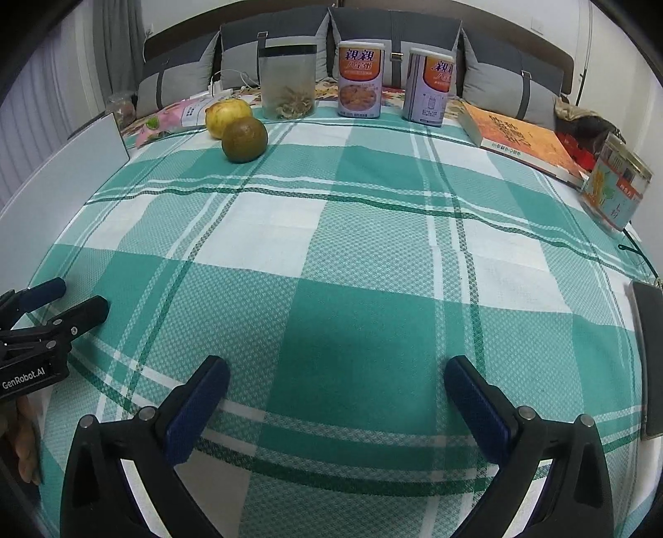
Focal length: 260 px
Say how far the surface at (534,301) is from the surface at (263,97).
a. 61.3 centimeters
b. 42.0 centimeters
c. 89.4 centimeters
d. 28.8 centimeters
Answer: b.
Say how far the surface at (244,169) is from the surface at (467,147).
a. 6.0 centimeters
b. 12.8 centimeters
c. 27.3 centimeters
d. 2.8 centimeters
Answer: c.
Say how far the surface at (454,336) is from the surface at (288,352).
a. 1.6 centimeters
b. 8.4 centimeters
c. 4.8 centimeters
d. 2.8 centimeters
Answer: b.
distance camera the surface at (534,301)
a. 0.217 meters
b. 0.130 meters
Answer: b.
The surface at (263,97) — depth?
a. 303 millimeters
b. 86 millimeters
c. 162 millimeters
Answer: a.
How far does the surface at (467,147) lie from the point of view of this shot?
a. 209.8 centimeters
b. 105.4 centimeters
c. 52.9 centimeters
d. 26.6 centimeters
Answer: d.
